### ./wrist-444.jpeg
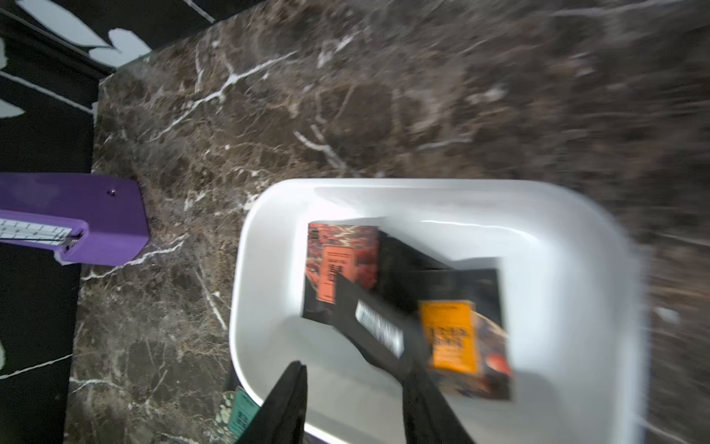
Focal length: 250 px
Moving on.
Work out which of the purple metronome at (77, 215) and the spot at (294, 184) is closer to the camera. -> the spot at (294, 184)
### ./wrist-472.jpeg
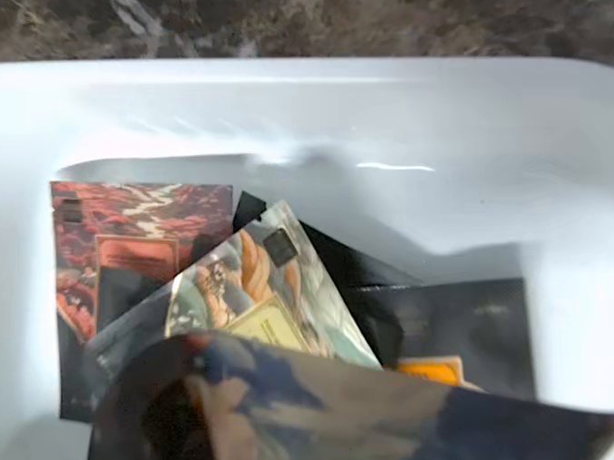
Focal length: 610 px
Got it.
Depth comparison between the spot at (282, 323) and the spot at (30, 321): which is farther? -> the spot at (30, 321)
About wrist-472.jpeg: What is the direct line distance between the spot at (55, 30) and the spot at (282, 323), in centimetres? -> 15.4 cm
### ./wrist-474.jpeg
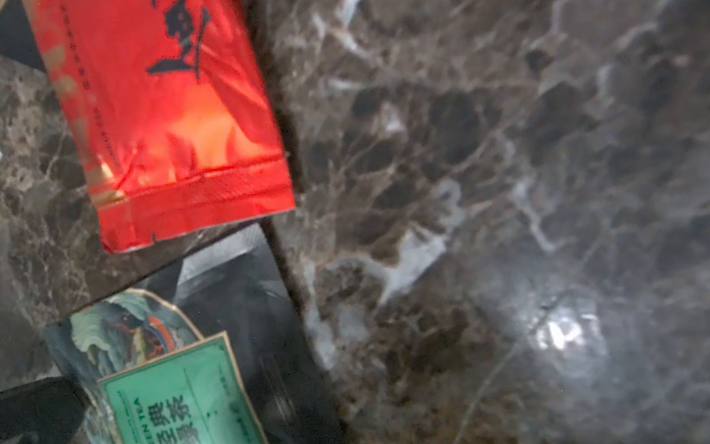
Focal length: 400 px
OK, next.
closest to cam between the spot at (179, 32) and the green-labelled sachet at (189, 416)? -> the spot at (179, 32)
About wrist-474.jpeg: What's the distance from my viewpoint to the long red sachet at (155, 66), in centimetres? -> 8.3 cm
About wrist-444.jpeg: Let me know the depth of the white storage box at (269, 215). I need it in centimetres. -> 21.2 cm
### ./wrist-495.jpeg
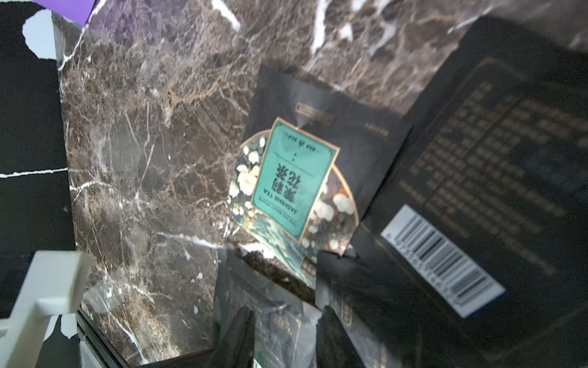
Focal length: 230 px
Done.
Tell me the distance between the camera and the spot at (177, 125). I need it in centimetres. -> 17.2 cm
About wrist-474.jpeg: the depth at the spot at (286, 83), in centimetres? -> 9.4 cm
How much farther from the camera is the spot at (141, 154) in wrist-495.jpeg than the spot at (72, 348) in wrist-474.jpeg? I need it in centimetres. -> 9.6 cm
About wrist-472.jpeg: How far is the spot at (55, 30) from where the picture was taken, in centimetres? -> 24.9 cm
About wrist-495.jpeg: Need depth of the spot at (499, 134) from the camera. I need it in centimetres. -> 7.6 cm
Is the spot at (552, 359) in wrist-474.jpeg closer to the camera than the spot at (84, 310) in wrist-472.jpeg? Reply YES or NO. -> YES
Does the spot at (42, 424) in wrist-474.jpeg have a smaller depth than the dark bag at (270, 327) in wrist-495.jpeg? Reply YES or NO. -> YES
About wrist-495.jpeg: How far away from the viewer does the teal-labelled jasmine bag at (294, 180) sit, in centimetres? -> 11.4 cm
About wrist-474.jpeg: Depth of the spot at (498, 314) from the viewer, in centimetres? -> 9.5 cm
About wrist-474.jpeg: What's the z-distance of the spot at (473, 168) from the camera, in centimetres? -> 9.2 cm
